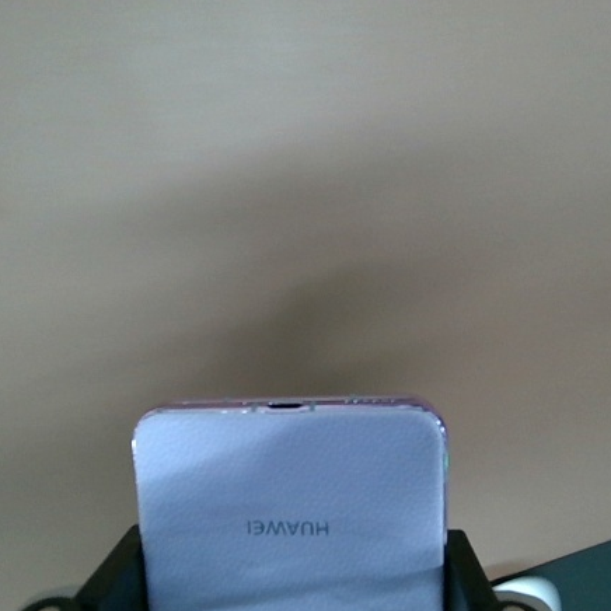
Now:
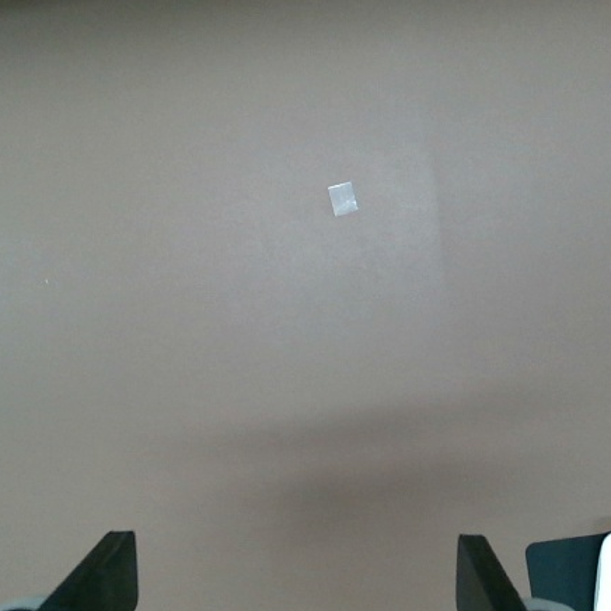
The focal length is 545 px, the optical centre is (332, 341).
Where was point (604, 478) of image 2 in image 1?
[488, 528]
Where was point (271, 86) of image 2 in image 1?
out of view
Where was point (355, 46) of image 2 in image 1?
out of view
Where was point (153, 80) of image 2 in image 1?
out of view
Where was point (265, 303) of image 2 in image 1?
out of view
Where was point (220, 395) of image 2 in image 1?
out of view
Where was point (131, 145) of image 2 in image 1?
out of view
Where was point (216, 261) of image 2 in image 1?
out of view
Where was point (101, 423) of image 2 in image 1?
out of view
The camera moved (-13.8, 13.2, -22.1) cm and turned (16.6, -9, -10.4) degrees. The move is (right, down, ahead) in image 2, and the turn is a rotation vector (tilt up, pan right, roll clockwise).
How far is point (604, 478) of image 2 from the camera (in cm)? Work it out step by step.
In image 1: (488, 528)
Lens distortion: small
Without the rotation = (488, 528) rotated by (-16.6, 9, 10.4) degrees = (561, 792)
Shift in y = 792 - 478 = 314 px
Pixels from centre = 792 - 341 = 451 px
Depth = (focal length * move down - pixels from centre * move ahead) / shift = (545 * 13.2 - 451 * (-22.1)) / 314 = (7194 - (-9967.1)) / 314 = 17161.1 / 314 = 54.7 cm
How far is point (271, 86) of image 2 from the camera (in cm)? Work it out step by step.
In image 1: out of view, so can't triangulate
Depth ~ 53.7 cm
